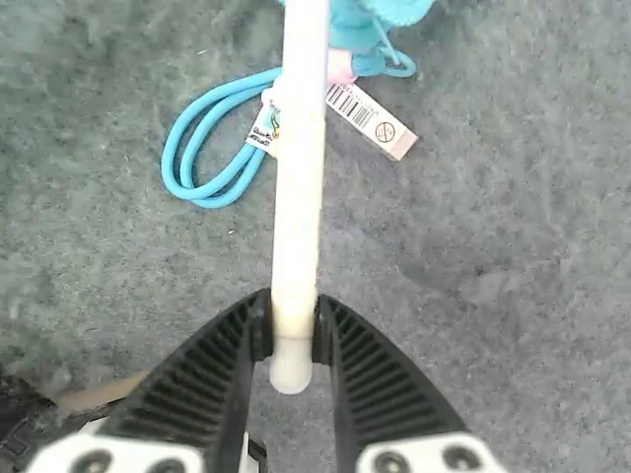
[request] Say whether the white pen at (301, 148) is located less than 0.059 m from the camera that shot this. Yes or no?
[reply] No.
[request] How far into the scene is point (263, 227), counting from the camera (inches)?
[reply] I'd say 9.3 in.
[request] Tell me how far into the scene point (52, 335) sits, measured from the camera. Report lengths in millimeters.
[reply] Its depth is about 230 mm.
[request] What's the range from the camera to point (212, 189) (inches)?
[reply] 8.7 in from the camera.
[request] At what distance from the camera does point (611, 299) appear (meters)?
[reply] Roughly 0.273 m from the viewpoint.
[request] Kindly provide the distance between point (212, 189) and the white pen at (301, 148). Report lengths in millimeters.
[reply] 109 mm
